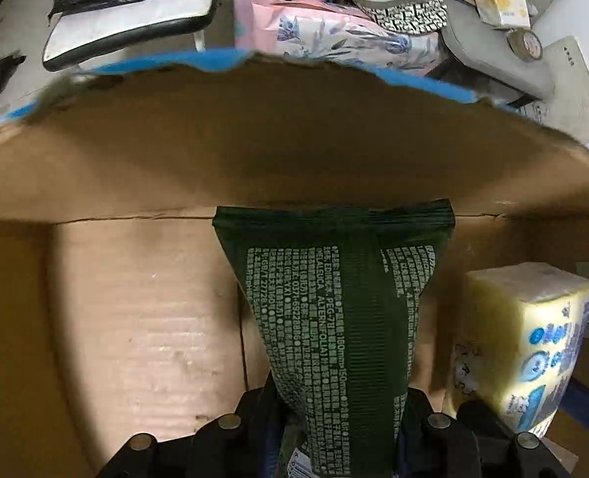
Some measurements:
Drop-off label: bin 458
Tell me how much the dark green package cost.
Can't tell from the photo.
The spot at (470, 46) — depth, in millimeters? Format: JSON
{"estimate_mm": 537}
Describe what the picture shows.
A gripper holds a dark green package with pale printed text inside a cardboard box, with a yellow-and-white package with blue markings to the right and assorted items beyond the box's edge.
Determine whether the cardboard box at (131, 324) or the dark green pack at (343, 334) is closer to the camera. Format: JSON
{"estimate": "dark green pack"}
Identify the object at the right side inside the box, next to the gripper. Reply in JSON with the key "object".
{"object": "yellow-and-white package with blue markings"}
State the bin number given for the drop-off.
Bin 458
